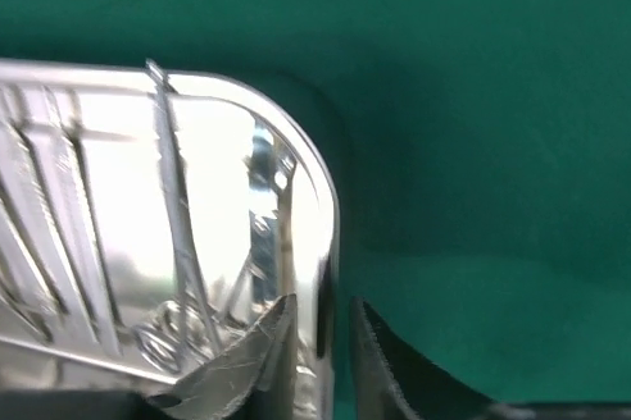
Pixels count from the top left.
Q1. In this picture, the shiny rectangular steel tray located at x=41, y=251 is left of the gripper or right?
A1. Confirmed: left.

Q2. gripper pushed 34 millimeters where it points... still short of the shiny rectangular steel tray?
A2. Yes

